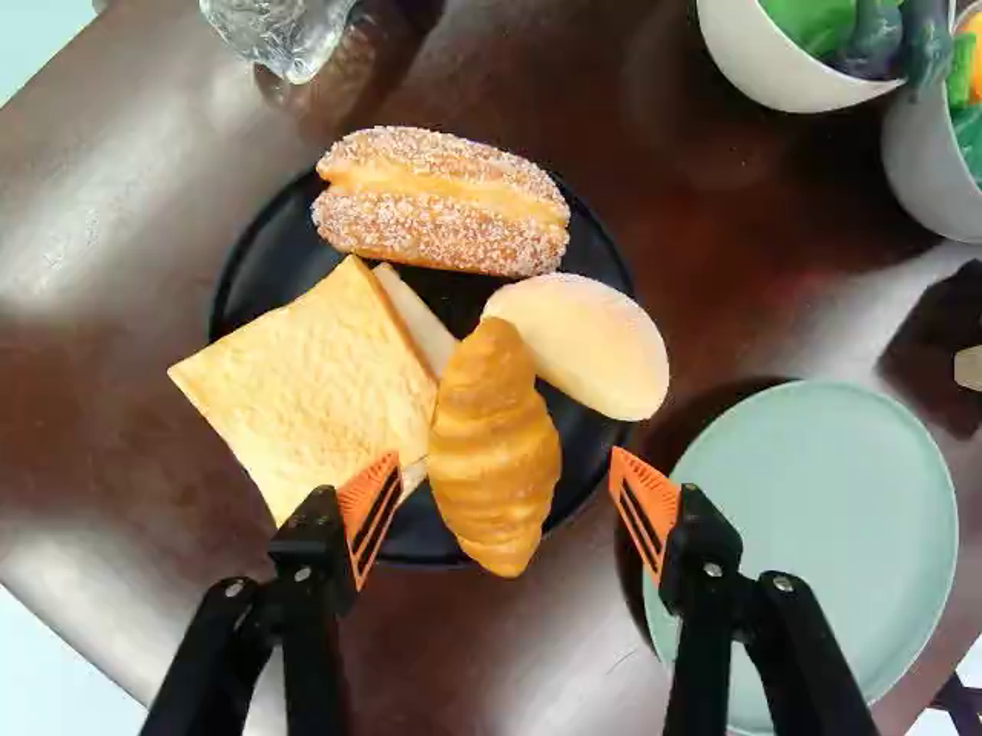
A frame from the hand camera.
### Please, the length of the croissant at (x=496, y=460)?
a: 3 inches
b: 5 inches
b

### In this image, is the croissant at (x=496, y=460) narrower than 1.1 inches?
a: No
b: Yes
a

